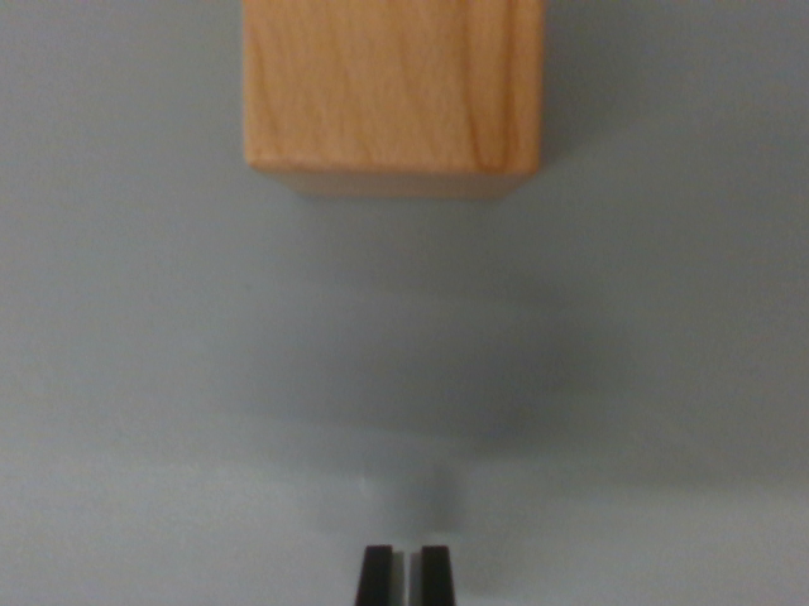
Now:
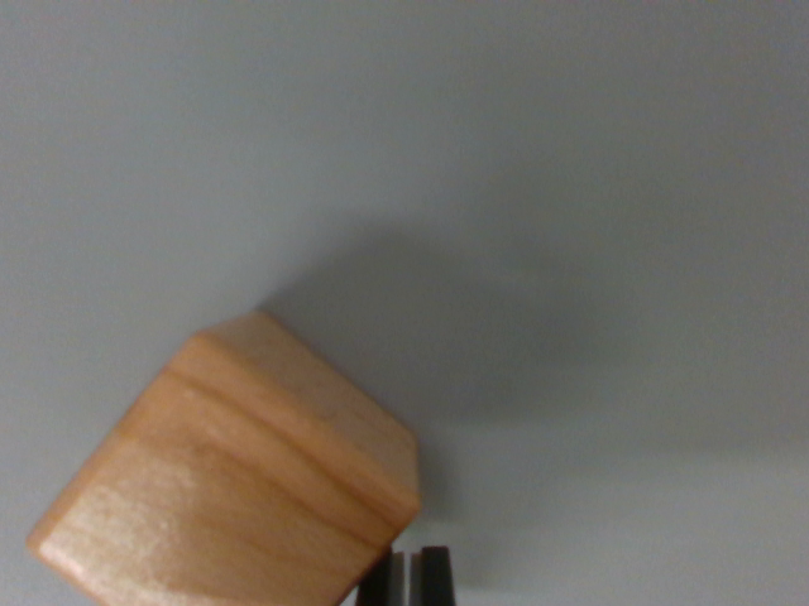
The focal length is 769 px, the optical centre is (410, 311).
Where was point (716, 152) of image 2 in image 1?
out of view
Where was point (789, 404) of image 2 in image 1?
out of view
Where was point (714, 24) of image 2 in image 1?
out of view
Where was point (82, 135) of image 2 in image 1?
out of view
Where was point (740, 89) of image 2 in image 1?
out of view
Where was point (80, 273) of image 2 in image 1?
out of view
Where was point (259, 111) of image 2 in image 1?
out of view
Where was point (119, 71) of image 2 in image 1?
out of view
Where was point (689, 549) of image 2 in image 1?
out of view
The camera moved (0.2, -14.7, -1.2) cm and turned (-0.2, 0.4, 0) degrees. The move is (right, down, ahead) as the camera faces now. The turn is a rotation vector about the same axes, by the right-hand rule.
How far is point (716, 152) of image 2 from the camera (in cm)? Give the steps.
In image 1: out of view, so can't triangulate
Estimated depth ≈ 15.4 cm
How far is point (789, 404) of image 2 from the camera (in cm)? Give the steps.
In image 1: out of view, so can't triangulate
Estimated depth ≈ 16.0 cm
